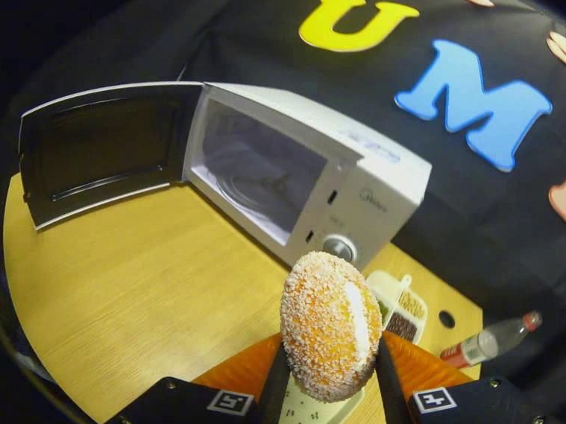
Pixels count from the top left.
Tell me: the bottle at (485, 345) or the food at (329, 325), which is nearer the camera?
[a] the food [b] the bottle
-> a
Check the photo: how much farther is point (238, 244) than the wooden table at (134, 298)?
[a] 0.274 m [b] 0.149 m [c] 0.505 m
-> b
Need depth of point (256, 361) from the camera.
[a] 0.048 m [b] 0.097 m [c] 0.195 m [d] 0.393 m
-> b
